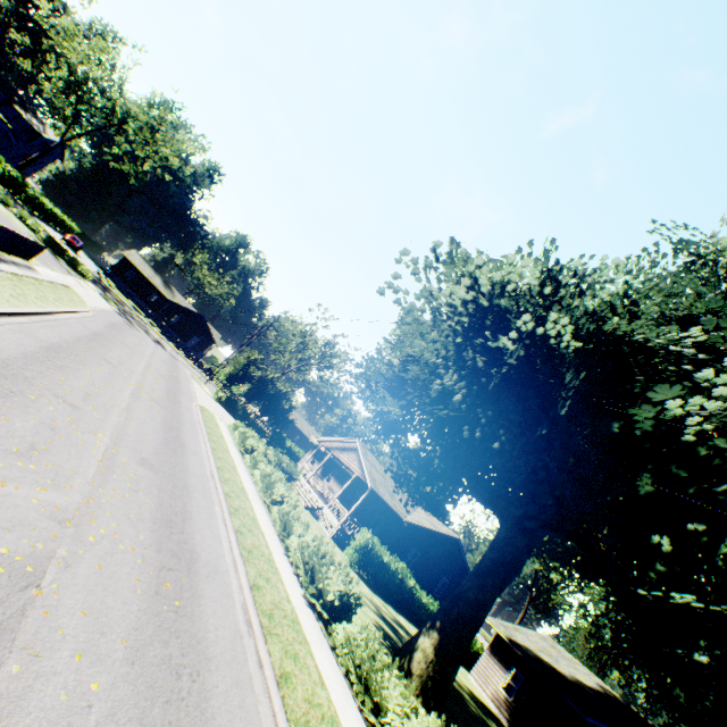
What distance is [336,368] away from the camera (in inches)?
2559

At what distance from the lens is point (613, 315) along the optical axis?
1372 cm

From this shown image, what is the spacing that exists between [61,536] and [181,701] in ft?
9.82

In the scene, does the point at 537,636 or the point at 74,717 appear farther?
the point at 537,636

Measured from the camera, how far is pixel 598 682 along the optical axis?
23438mm

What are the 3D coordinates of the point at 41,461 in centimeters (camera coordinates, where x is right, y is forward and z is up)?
(-596, 673, -182)

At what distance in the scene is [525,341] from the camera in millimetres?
9984

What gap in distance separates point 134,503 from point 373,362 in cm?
1626

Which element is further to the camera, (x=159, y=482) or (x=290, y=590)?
(x=290, y=590)

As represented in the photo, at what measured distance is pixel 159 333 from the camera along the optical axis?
5072 centimetres

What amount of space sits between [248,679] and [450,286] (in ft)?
36.7

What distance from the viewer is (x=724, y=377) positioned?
768cm

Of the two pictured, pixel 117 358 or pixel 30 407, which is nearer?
pixel 30 407

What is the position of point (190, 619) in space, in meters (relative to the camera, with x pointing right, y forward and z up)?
(-3.09, 6.49, -4.57)

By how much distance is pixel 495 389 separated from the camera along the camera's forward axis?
37.3 ft

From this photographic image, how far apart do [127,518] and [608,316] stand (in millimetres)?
15996

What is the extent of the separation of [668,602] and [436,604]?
21.8 meters

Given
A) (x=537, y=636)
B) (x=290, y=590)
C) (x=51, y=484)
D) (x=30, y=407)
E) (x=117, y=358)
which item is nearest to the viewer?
(x=51, y=484)

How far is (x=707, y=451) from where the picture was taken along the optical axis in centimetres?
997

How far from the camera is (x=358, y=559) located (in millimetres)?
23172

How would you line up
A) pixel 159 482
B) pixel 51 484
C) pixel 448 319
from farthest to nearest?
pixel 448 319 > pixel 159 482 > pixel 51 484

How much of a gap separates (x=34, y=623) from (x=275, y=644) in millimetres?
5151

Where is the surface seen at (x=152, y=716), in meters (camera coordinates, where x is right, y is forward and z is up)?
(-2.58, 4.45, -4.32)
